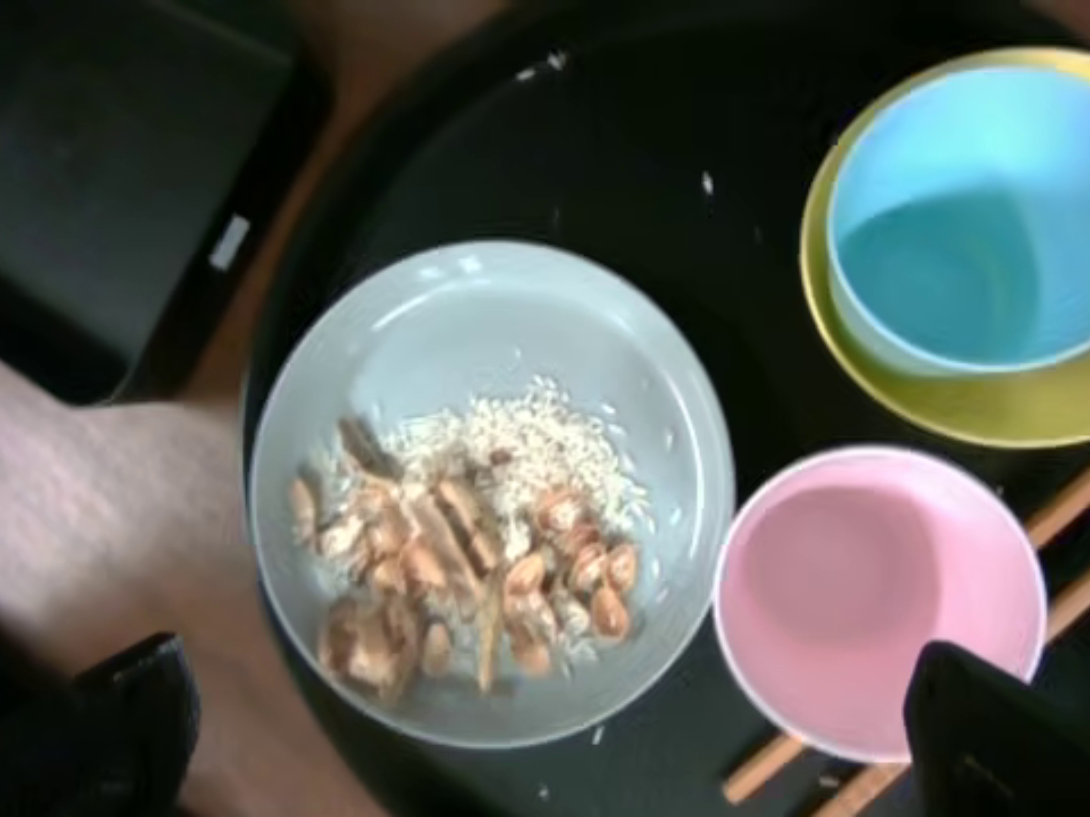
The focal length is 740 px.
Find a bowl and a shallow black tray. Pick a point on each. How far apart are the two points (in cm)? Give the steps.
Bowl: at (902, 520), depth: about 22.3 cm
Shallow black tray: at (518, 148), depth: about 31.1 cm
Offset in the image plane: about 18.7 cm
Depth offset = 31.1 - 22.3 = 8.8 cm
Distance = sqrt(offset in the image plane^2 + depth offset^2) = sqrt(18.7^2 + 8.8^2) = 20.7 cm
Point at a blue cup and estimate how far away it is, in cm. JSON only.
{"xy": [1004, 207], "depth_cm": 23.1}
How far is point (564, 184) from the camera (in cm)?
30.5
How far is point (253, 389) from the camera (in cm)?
30.9
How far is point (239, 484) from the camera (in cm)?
32.8
